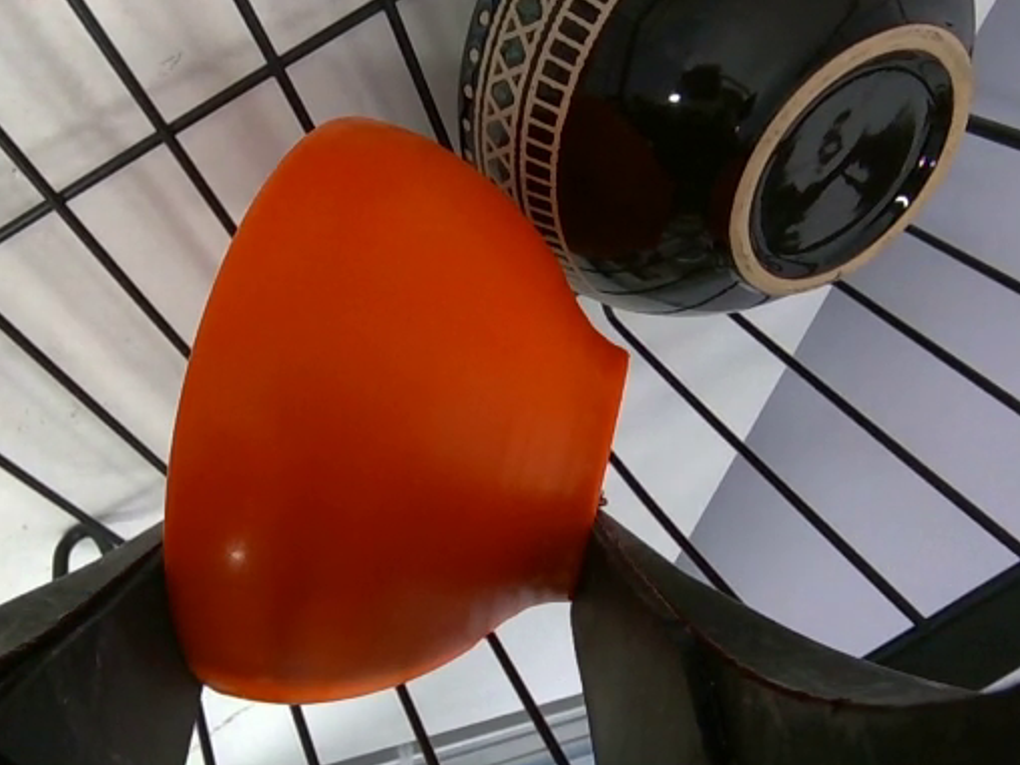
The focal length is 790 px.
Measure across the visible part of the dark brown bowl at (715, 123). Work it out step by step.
Real span ≈ 9.8 cm
Edges: (462, 128), (962, 128)
Apparent span = 962 − 462 = 500 px
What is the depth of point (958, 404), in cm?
31.2
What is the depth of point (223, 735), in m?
0.352
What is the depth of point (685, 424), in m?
0.335
